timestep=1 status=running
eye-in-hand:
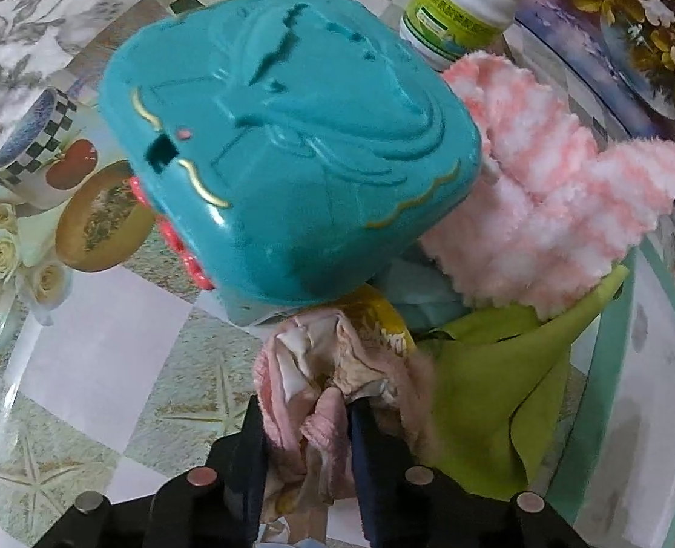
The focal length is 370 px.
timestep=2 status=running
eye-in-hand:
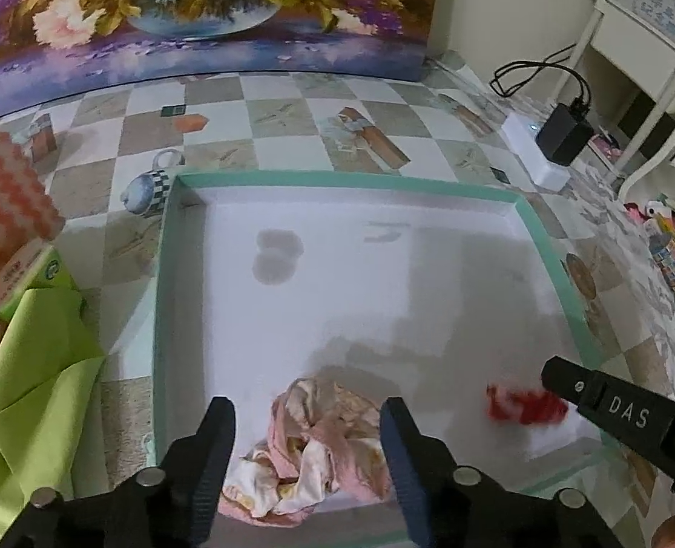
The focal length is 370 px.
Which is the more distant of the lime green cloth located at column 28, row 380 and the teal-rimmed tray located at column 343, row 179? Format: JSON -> {"answer": "teal-rimmed tray"}
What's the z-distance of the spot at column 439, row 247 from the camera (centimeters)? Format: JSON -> {"answer_cm": 27.8}
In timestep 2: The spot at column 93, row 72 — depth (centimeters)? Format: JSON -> {"answer_cm": 31.0}
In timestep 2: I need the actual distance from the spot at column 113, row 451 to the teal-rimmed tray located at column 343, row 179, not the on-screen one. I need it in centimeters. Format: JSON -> {"answer_cm": 23.1}
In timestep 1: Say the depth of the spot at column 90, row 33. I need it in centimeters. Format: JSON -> {"answer_cm": 13.0}
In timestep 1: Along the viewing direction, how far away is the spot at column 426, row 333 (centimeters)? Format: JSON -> {"answer_cm": 13.2}
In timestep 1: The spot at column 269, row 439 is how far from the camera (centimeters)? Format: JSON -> {"answer_cm": 9.2}
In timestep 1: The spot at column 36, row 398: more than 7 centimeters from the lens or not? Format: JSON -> {"answer": true}
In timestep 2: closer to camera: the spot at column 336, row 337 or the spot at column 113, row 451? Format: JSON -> {"answer": "spot at column 113, row 451"}
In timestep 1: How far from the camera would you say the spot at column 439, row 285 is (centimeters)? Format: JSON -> {"answer_cm": 14.0}
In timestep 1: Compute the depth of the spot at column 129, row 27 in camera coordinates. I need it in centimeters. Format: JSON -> {"answer_cm": 14.0}
